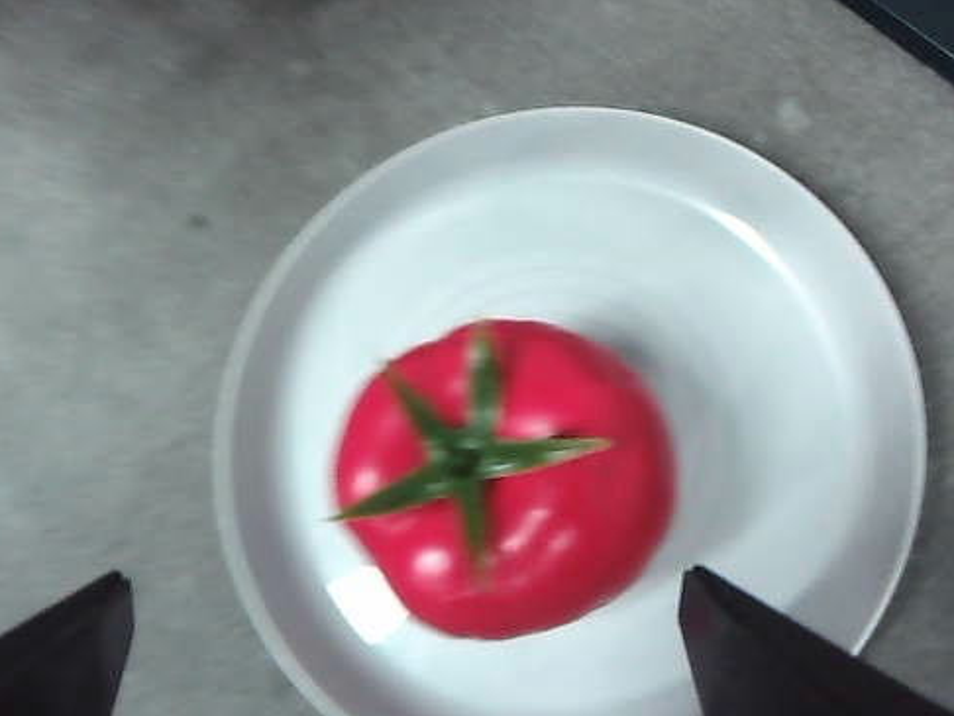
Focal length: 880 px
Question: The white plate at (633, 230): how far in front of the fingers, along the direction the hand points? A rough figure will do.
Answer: ~6 inches

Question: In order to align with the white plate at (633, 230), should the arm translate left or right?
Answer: Right

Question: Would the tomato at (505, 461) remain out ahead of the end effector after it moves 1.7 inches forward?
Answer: Yes

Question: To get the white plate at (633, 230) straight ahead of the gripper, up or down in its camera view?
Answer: Up

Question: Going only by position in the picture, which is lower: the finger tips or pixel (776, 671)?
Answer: Pixel (776, 671)

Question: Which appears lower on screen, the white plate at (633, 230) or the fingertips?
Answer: The fingertips

